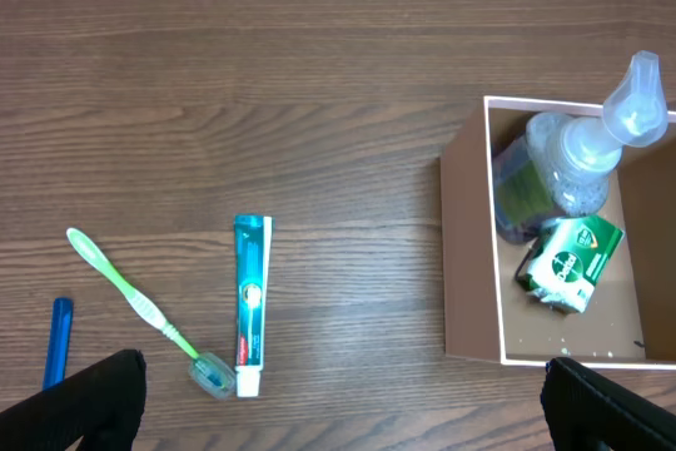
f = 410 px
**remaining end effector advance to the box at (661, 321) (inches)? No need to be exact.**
8

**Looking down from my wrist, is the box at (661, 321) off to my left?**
No

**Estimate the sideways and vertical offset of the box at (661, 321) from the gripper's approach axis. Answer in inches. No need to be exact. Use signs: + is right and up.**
11, -6

